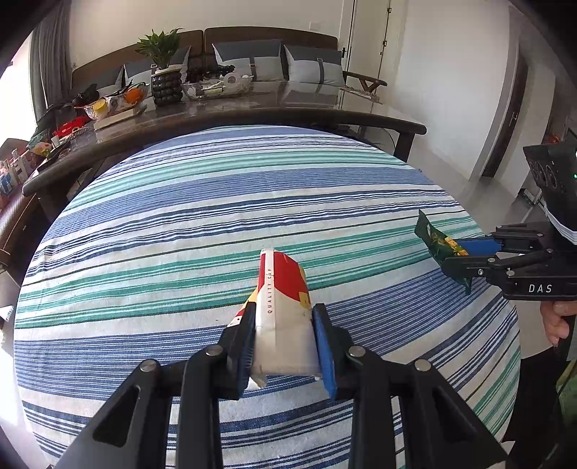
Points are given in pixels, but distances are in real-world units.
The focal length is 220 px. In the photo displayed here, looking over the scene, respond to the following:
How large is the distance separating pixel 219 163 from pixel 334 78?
6.510 ft

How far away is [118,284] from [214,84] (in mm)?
634

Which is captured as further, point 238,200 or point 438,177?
point 438,177

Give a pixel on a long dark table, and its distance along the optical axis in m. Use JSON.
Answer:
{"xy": [252, 112], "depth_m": 0.425}

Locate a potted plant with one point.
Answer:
[162, 69]

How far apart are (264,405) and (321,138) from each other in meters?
0.433

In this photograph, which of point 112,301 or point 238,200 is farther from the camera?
point 238,200

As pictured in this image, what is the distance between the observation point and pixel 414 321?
0.150 metres

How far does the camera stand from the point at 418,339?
0.139m

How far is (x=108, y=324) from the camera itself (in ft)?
0.412

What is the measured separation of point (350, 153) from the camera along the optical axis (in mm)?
357

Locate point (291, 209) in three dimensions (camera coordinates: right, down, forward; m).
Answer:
(0.008, -0.042, 0.231)

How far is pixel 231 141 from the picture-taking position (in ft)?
1.176

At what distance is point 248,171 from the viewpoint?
28.3 cm

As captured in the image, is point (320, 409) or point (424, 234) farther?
point (424, 234)

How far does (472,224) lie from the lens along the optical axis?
10.11 inches

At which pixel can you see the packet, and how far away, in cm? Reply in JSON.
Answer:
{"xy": [433, 240], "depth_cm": 16.4}

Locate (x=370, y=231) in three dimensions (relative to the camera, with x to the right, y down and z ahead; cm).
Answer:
(9.0, -1.8, 21.8)

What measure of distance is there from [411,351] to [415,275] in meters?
0.079

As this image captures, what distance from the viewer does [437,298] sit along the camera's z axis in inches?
6.51
